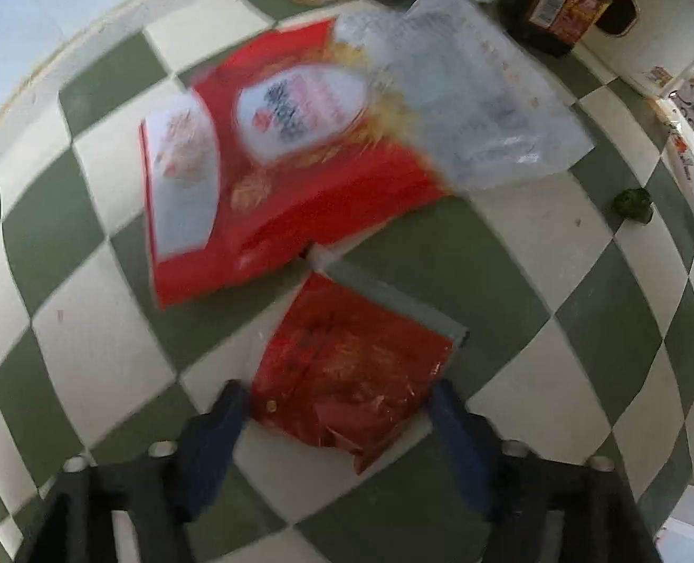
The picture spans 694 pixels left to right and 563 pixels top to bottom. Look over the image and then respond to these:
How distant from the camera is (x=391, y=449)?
10.8cm

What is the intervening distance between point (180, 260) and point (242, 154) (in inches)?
2.00

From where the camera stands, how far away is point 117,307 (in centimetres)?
11.4

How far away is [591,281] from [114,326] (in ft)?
0.724

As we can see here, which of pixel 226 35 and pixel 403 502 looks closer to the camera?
pixel 403 502

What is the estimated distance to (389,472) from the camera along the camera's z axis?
4.18 inches

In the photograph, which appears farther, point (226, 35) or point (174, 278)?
point (226, 35)

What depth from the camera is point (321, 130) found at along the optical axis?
12.5cm

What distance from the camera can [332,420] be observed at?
4.09 inches

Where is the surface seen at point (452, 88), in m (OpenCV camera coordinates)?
(0.052, -0.095, 0.131)

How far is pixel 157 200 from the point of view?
116 millimetres

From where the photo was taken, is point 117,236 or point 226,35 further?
point 226,35

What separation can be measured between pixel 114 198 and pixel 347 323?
0.409ft

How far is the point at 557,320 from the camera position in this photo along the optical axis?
0.121 m

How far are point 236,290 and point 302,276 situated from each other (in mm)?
26

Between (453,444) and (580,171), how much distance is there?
0.508ft

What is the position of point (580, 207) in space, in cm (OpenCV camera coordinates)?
(12.0, -4.0, 13.1)

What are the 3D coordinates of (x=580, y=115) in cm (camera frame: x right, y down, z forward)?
(14.9, -10.9, 14.5)

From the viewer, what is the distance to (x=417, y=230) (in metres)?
0.127

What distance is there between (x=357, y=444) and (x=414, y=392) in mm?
27

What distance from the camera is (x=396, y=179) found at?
0.405ft
